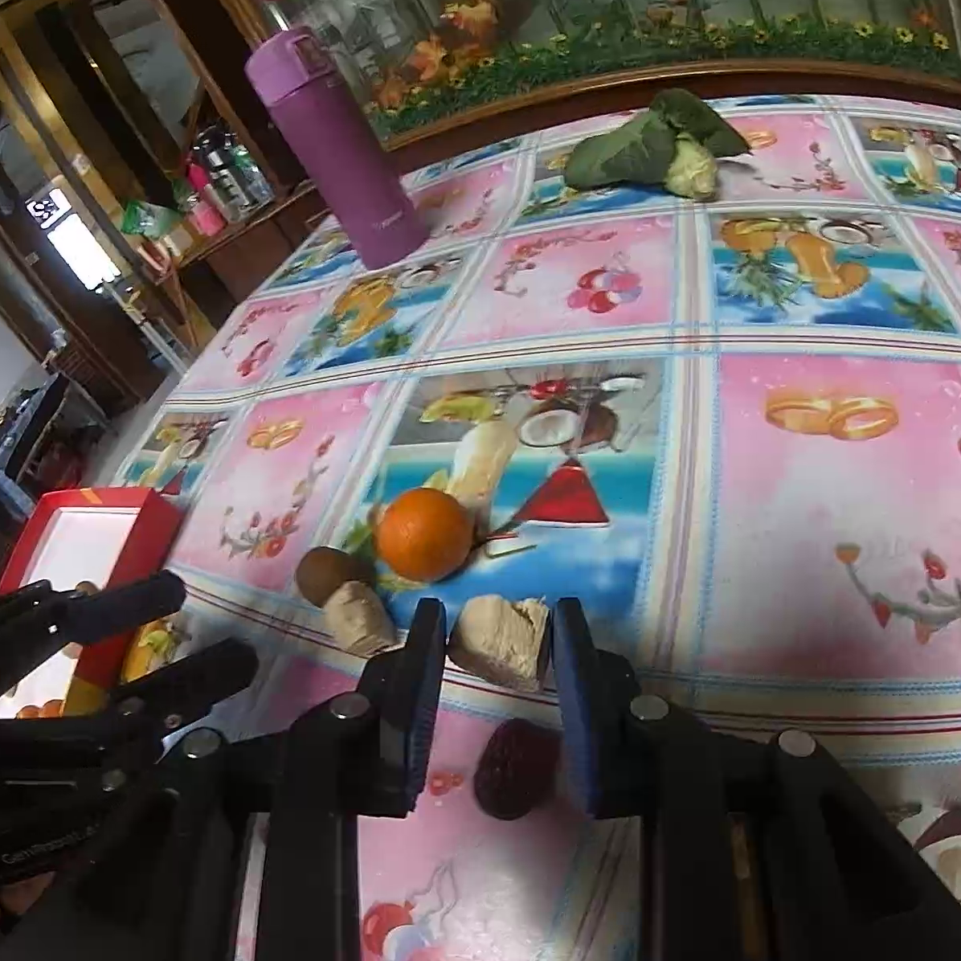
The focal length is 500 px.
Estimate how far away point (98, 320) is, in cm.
262.6
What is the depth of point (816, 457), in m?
0.142
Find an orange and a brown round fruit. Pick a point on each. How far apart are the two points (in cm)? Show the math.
Orange: pixel (427, 528), depth ~ 15.5 cm
Brown round fruit: pixel (324, 568), depth ~ 16.7 cm
Offset in the image plane ~ 4.2 cm
Depth offset = 16.7 - 15.5 = 1.2 cm
Distance = sqrt(offset in the image plane**2 + depth offset**2) = sqrt(4.2**2 + 1.2**2) = 4.4 cm
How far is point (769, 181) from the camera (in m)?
0.264
